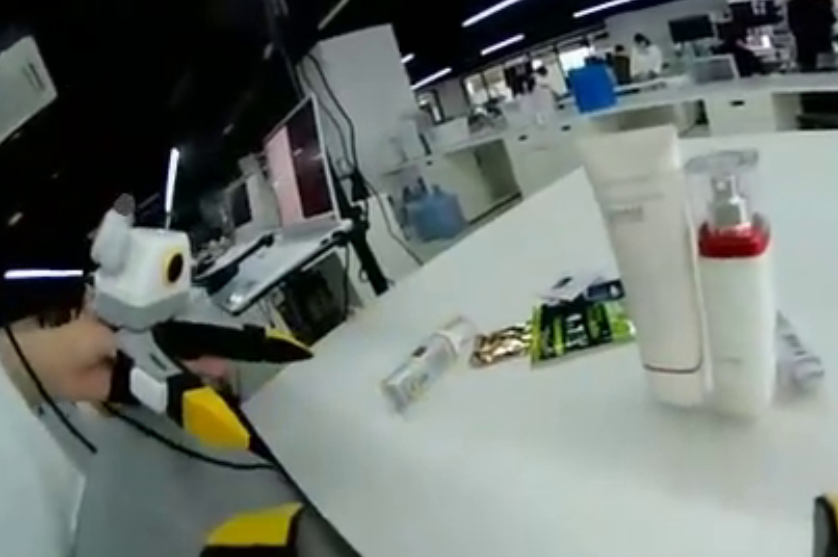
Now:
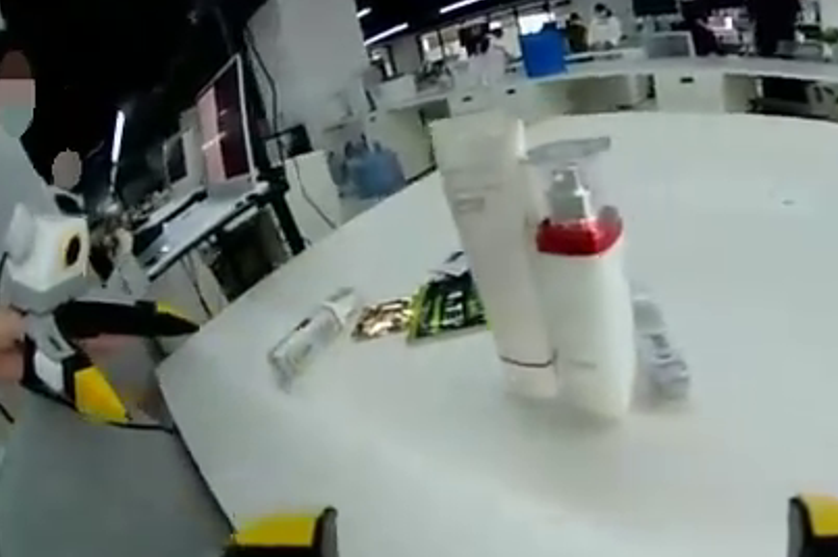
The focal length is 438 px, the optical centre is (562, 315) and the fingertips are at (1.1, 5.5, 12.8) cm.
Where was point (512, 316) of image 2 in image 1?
[666, 323]
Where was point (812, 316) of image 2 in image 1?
out of view
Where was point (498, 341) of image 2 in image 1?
[642, 351]
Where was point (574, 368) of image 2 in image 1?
[726, 369]
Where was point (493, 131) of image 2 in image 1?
[648, 144]
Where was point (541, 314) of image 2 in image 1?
[696, 318]
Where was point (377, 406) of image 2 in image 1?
[513, 426]
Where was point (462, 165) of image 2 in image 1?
[619, 176]
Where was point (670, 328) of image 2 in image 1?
[796, 330]
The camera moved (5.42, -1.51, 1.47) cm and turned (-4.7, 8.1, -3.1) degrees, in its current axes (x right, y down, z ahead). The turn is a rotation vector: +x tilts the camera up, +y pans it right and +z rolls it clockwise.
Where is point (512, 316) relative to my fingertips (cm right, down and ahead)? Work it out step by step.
In image 1: (666, 323)
Lens distortion: small
Without the rotation = (666, 323) rotated by (4.7, -8.1, 3.1) degrees = (603, 291)
Shift in x = 603 - 512 = 91 px
Pixels from centre = 603 - 562 = 41 px
Depth = (focal length · move right - pixels from centre · move ahead) / shift = (438 · 5.42 - 41 · 1.47) / 91 = (2373.96 - 60.27) / 91 = 2313.69 / 91 = 25.4 cm
Right of the camera = (x - centre x) · depth / focal length = (512 - 562) · 25.4 / 438 = -2.9 cm
Down from the camera = (y - centre y) · depth / focal length = (316 - 315) · 25.4 / 438 = 0.1 cm
Offset = (right, down, depth) - fingertips = (-2.9, 0.1, 25.4) - (1.1, 5.5, 12.8) = (-4.0, -5.4, 12.6) cm
Would the fingertips close on that exact spot? no
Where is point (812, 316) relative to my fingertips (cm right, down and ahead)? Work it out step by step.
In image 1: out of view, so can't triangulate
Depth by eye ≈ 30.7 cm
Right of the camera ≈ 19.8 cm
Down from the camera ≈ 0.1 cm
Offset = (right, down, depth) - fingertips = (19.8, 0.1, 30.7) - (1.1, 5.5, 12.8) = (18.7, -5.4, 17.9) cm
Would the fingertips close on that exact spot? no
